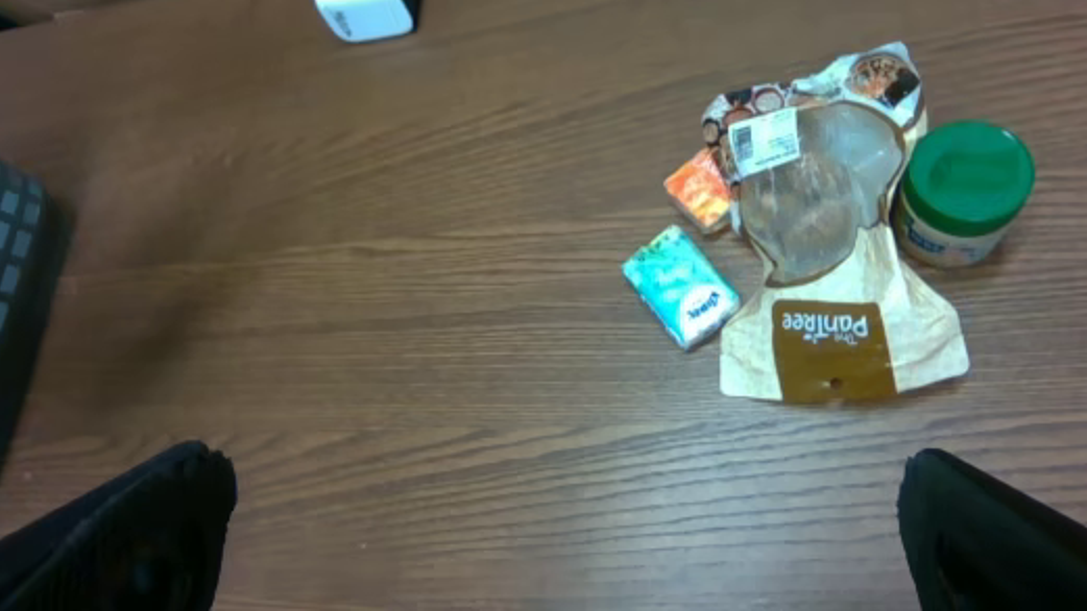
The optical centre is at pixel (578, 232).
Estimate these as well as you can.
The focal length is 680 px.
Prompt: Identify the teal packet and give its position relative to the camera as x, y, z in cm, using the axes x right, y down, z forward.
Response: (7.0, 3.6, 46.9)

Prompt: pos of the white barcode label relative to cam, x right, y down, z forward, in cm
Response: (12.2, -6.2, 44.7)

